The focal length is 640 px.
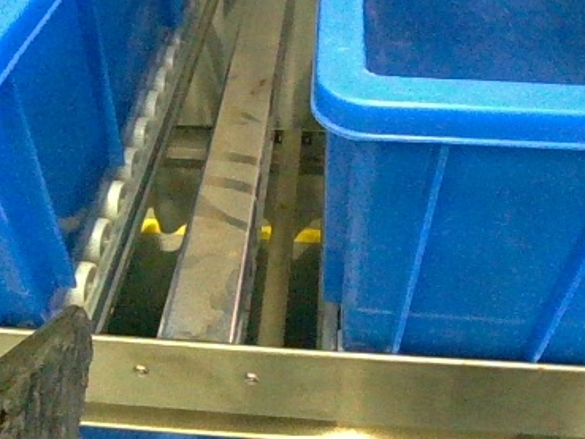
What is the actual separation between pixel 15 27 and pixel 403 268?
18.0 centimetres

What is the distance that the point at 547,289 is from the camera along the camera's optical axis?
0.882 ft

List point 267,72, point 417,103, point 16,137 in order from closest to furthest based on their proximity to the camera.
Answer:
point 417,103, point 16,137, point 267,72

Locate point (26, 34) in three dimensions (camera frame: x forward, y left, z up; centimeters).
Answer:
(24.3, 10.5, 7.3)

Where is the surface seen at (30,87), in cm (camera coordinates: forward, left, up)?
(26.8, 11.3, 5.7)

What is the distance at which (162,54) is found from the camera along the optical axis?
0.502m

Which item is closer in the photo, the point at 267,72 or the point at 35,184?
the point at 35,184

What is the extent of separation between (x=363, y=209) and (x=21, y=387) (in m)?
0.174

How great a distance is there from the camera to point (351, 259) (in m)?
0.268

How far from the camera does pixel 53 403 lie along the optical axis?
3.47 inches

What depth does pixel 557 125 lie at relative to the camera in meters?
0.193

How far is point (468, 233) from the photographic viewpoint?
24.7 centimetres

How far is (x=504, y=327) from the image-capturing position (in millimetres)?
295

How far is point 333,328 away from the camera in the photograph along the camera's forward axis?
320 mm

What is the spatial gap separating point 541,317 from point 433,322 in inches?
1.86

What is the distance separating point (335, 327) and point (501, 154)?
14.0cm

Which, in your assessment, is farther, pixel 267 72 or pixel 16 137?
pixel 267 72

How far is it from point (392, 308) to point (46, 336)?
8.47 inches

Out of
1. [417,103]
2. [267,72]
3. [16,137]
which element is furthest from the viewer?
[267,72]

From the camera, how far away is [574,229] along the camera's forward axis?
9.42 inches

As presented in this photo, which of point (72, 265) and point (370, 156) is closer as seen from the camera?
point (370, 156)

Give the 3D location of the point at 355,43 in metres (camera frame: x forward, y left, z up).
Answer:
(0.221, -0.022, 0.062)

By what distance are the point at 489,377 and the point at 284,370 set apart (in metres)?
0.091
